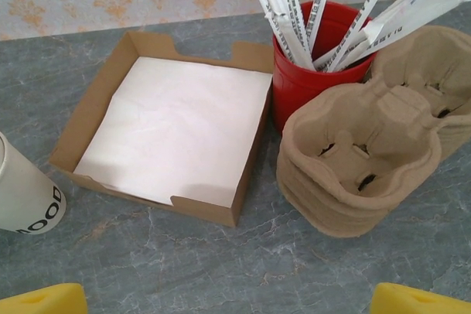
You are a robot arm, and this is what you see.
Checking alignment with the brown cardboard carrier at column 361, row 145: does the arm go left or right?
Right.
How far forward along the gripper's pointing direction does the brown cardboard carrier at column 361, row 145 sit relative to the gripper's fingertips? No need to be exact. Spell it out.
Eighteen centimetres.
